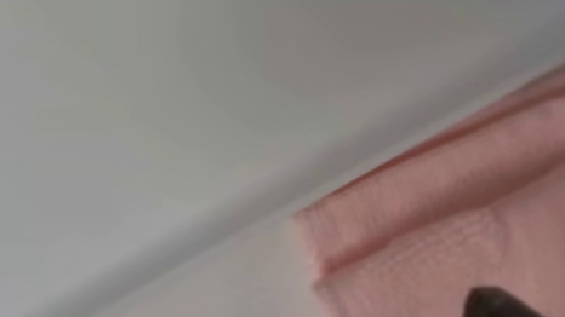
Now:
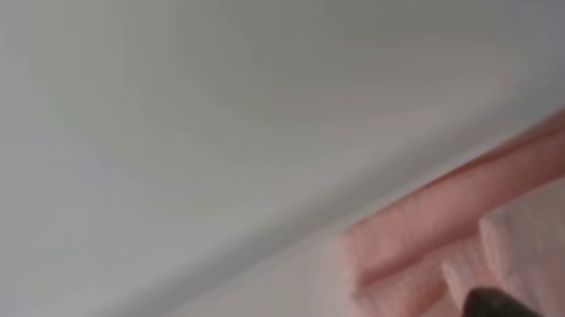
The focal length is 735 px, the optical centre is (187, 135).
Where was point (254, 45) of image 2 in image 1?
[185, 28]
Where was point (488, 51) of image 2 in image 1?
[439, 20]
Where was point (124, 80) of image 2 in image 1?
[54, 71]
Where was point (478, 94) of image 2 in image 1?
[431, 67]
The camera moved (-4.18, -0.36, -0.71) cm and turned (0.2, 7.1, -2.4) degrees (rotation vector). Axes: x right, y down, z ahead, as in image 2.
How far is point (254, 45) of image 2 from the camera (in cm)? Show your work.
Same point in image 1: (185, 28)
Lens distortion: small
Corrected for the turn = (185, 28) rotated by (-0.2, -7.1, 2.4) degrees = (98, 28)
Shift in x = 98 - 254 = -156 px
Pixels from centre = 98 - 187 = -89 px
Depth = (focal length * move right - pixels from centre * move ahead) / shift = (735 * (-4.18) - (-89) * (-0.71)) / (-156) = (-3072.3 - 63.19) / (-156) = -3135.49 / (-156) = 20.1 cm
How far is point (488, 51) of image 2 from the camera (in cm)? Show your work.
Same point in image 1: (439, 20)
Lens distortion: small
Corrected for the turn = (439, 20) rotated by (-0.2, -7.1, 2.4) degrees = (345, 35)
Shift in x = 345 - 488 = -143 px
Pixels from centre = 345 - 187 = 158 px
Depth = (focal length * move right - pixels from centre * move ahead) / shift = (735 * (-4.18) - 158 * (-0.71)) / (-143) = (-3072.3 - (-112.18)) / (-143) = -2960.12 / (-143) = 20.7 cm
